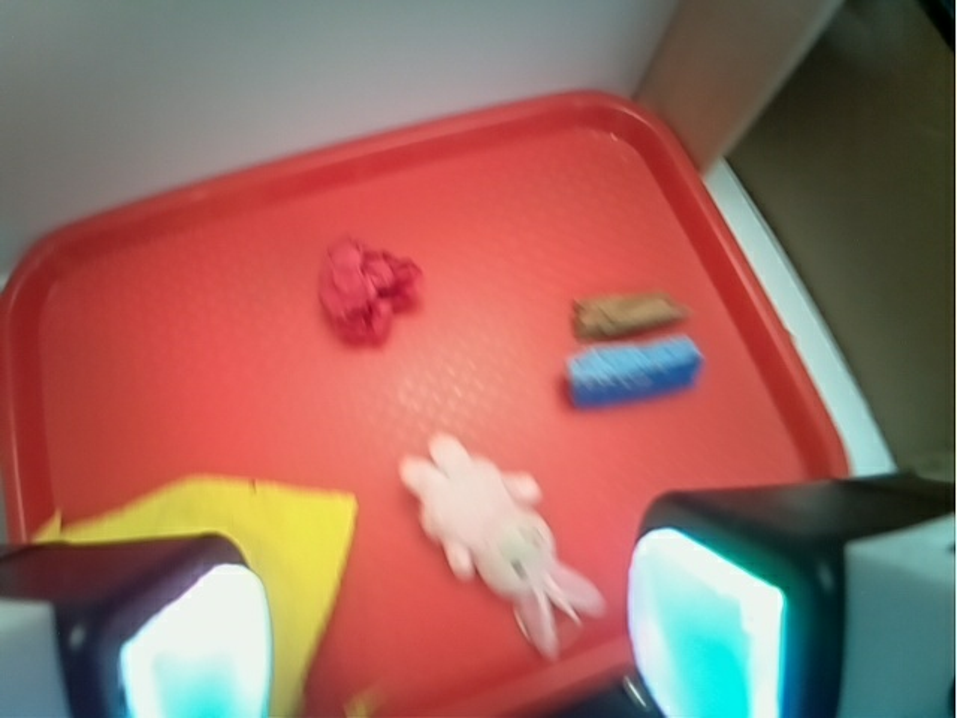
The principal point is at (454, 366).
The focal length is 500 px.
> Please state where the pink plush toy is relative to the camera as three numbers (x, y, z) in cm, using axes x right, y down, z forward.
(2.0, 8.1, 24.1)
